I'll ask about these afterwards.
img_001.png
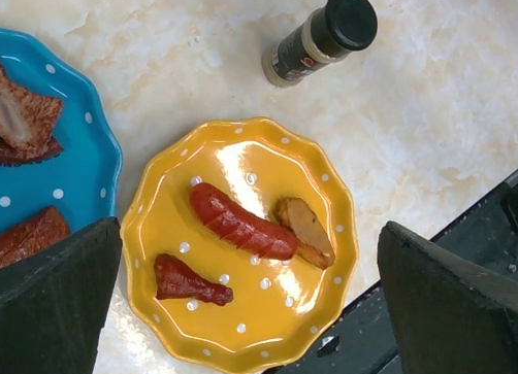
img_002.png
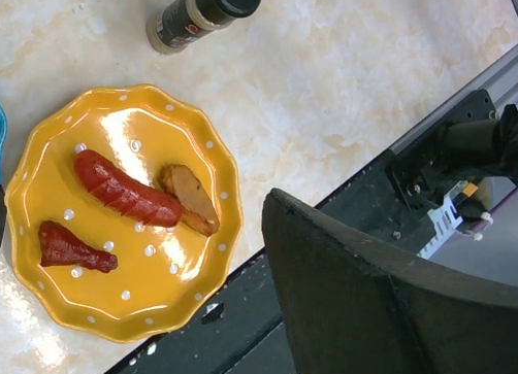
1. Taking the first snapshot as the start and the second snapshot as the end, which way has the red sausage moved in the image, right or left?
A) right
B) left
B
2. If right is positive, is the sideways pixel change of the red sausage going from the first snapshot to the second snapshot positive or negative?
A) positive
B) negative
B
